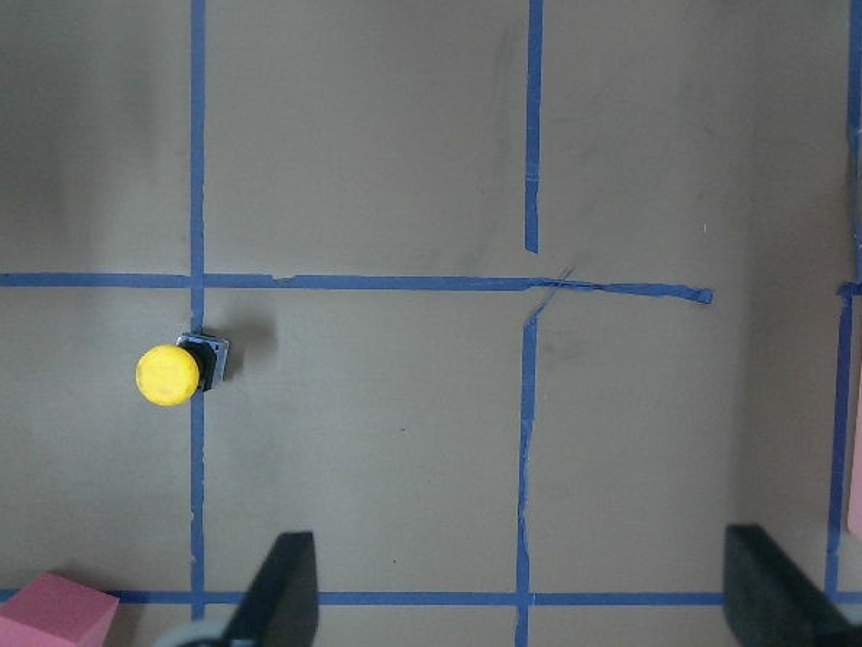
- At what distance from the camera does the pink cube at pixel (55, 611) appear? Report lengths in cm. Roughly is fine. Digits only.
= 46
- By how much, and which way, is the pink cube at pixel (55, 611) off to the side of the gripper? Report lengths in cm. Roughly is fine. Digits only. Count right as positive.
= -30
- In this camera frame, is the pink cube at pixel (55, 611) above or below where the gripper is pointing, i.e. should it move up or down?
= down
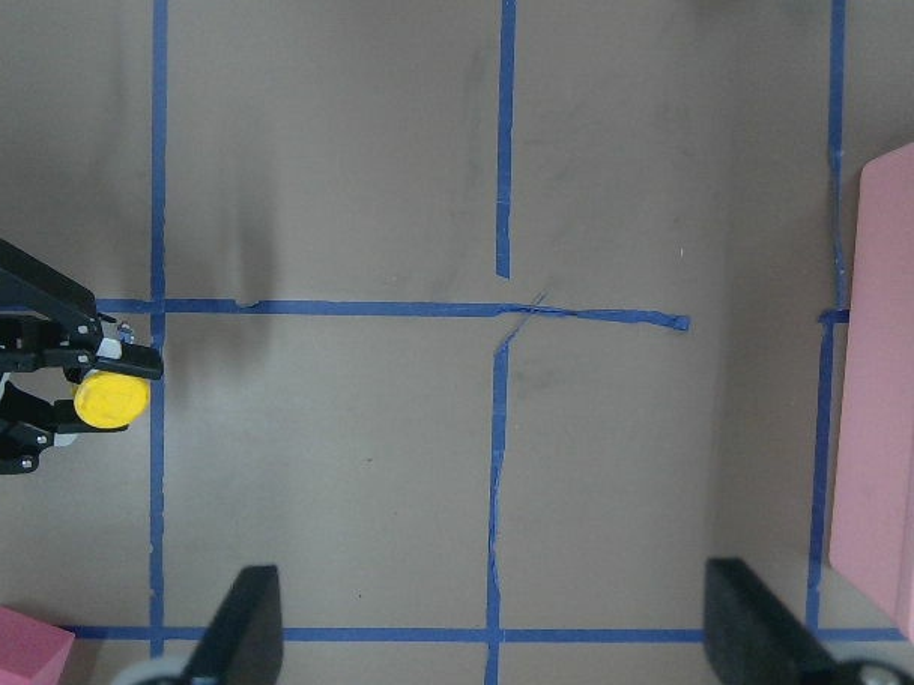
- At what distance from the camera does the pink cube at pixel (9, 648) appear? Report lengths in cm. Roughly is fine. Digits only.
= 46
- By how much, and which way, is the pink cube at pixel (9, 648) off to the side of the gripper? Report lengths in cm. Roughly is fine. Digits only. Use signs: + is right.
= -30
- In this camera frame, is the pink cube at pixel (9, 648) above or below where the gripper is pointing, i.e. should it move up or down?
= down
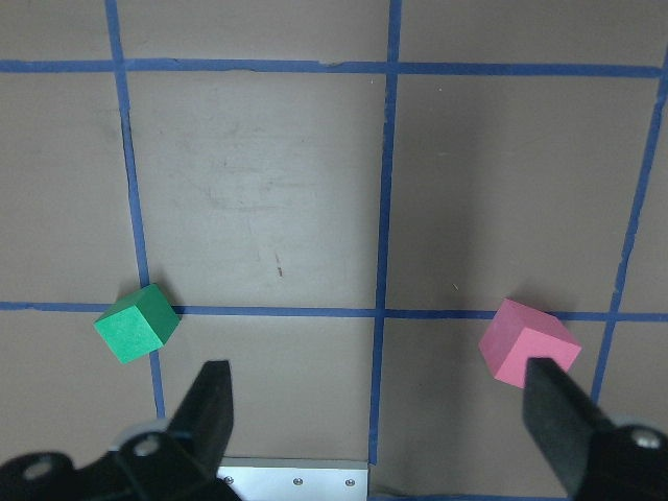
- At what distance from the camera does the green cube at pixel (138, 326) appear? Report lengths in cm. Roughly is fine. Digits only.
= 45
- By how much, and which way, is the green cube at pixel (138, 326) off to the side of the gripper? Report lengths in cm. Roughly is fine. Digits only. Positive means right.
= -21
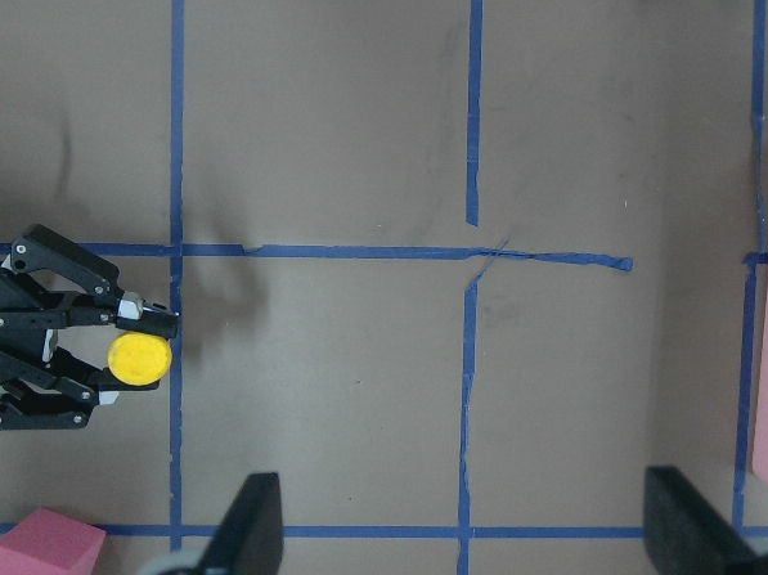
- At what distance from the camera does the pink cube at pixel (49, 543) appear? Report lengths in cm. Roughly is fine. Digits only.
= 46
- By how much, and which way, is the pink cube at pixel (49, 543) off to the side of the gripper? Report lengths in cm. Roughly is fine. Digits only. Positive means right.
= -30
